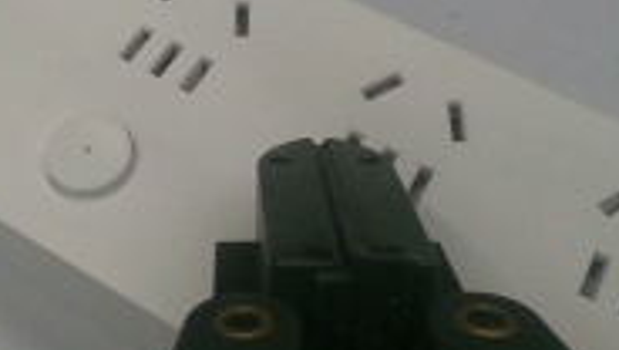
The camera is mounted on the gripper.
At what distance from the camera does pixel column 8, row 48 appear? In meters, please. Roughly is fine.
~0.12 meters.

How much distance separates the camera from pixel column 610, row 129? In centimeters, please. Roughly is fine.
~13 centimeters.

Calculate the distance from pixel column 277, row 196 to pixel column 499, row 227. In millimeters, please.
~45 millimeters.

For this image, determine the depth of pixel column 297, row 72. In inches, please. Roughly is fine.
~5 inches.

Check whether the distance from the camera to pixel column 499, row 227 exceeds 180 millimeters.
No.

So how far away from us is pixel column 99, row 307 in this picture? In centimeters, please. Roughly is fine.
~12 centimeters.

